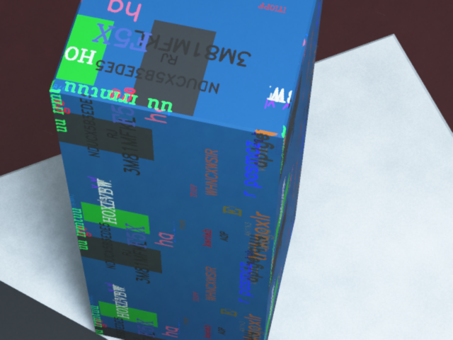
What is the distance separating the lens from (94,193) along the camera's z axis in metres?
0.471

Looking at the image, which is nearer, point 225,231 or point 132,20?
point 132,20

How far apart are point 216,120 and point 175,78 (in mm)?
20

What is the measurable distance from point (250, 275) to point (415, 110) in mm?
182

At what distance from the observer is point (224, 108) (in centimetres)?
41.4

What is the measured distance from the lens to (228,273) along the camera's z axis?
0.504 metres

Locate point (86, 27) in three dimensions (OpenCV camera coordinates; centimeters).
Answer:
(-4.4, -4.5, 42.8)

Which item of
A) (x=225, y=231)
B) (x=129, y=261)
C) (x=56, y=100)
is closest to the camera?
(x=56, y=100)

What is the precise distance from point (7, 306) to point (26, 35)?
1.046 meters

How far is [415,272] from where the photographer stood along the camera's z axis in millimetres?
609

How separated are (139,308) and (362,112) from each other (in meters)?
0.162

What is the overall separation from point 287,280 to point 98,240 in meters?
0.128

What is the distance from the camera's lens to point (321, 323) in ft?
1.957

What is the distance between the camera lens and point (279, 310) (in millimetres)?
599

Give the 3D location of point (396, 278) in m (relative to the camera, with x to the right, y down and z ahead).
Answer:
(0.076, 0.049, 0.607)

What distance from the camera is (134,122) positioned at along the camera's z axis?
42.2 centimetres

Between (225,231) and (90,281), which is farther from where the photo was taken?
(90,281)

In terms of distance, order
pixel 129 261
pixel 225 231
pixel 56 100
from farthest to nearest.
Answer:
pixel 129 261
pixel 225 231
pixel 56 100

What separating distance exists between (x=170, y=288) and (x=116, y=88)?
0.133 m

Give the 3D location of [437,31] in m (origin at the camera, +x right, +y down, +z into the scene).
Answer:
(0.252, -0.165, 1.620)

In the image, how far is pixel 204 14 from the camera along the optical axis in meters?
0.430

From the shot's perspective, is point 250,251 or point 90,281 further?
point 90,281

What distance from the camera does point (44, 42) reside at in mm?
1606
